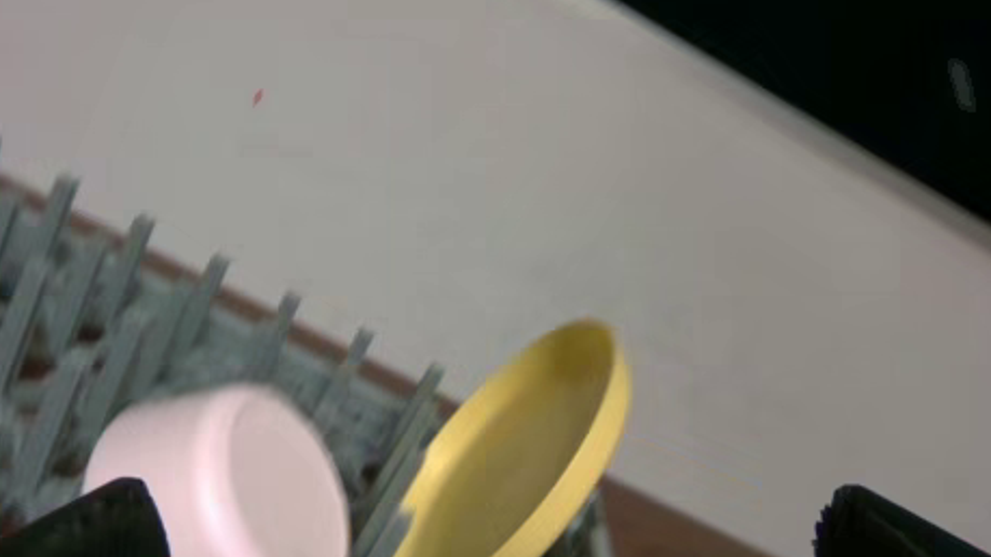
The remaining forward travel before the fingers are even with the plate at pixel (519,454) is 23.9 cm.
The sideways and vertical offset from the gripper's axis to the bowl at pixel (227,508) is 9.5 cm to the left and 11.6 cm down.
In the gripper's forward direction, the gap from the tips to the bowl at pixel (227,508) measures 11.8 cm.
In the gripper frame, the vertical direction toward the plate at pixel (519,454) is down.
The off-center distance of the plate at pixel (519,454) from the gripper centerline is 1.6 cm to the right.
